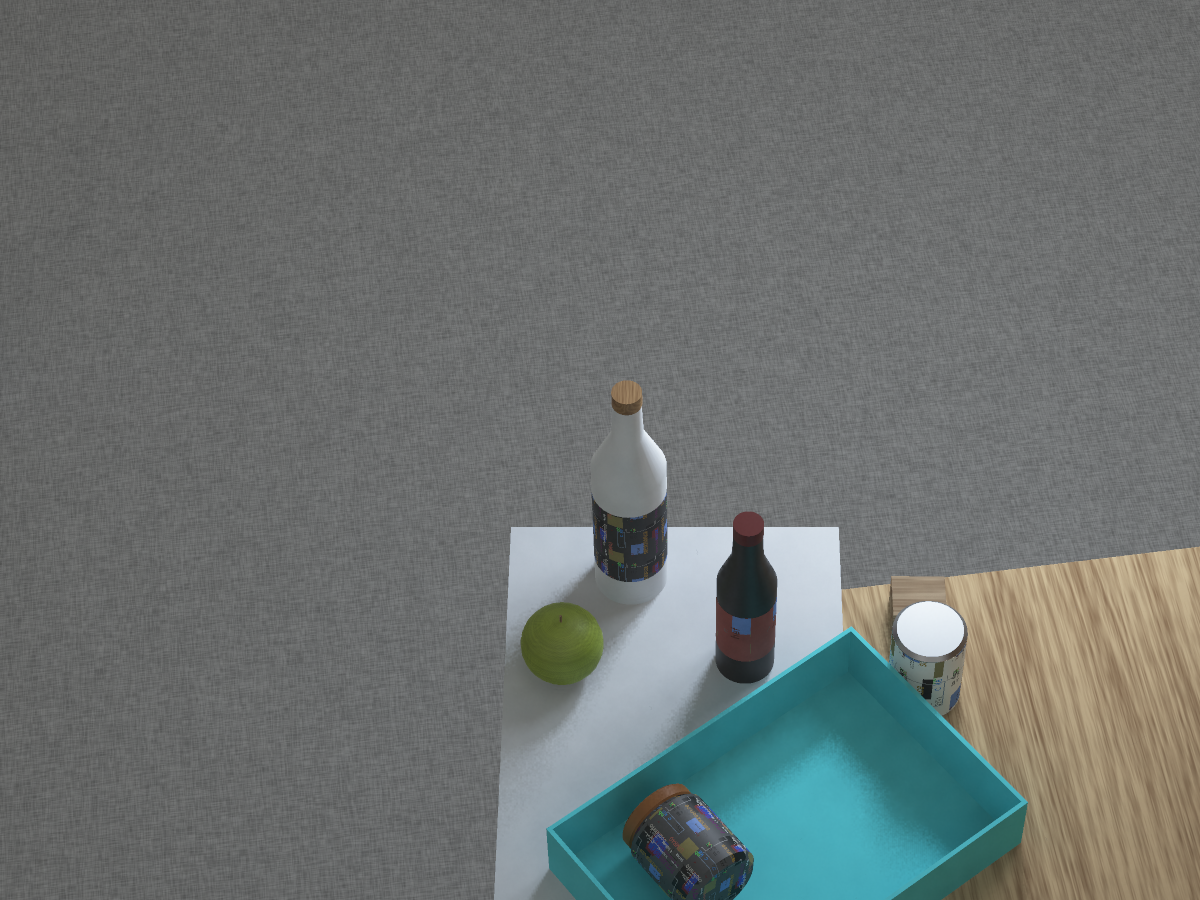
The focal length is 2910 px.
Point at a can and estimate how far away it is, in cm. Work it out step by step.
Location: (930, 651)
Edges: (921, 695), (934, 601)
Size in the image = √((934 - 921)² + (695 - 601)²) = 95 px
Actual size ≈ 9.4 cm
Depth = focal length × actual size / size in the image = 2910 × 9.4 / 95 = 287.9 cm
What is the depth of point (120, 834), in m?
3.879
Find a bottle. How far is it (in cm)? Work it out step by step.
Location: (746, 605)
Edges: (716, 597), (776, 597)
Size in the image = 776 - 716 = 60 px
Actual size ≈ 5.9 cm
Depth = focal length × actual size / size in the image = 2910 × 5.9 / 60 = 286.1 cm
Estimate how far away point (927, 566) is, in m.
4.120
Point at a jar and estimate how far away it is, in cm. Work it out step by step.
Location: (687, 847)
Edges: (654, 880), (720, 820)
Size in the image = √((720 - 654)² + (880 - 820)²) = 89 px
Actual size ≈ 8.4 cm
Depth = focal length × actual size / size in the image = 2910 × 8.4 / 89 = 274.7 cm
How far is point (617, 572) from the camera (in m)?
2.986
